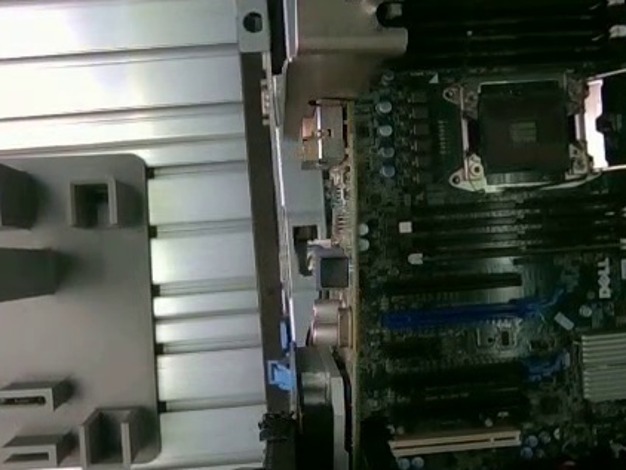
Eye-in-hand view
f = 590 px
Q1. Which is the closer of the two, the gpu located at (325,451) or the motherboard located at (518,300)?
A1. The gpu

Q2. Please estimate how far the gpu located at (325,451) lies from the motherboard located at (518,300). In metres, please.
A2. 0.280 m

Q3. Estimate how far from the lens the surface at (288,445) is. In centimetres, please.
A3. 13.0 cm

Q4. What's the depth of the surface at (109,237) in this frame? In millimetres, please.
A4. 385 mm

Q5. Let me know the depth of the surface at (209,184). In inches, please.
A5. 15.5 in

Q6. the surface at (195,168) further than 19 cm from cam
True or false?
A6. True

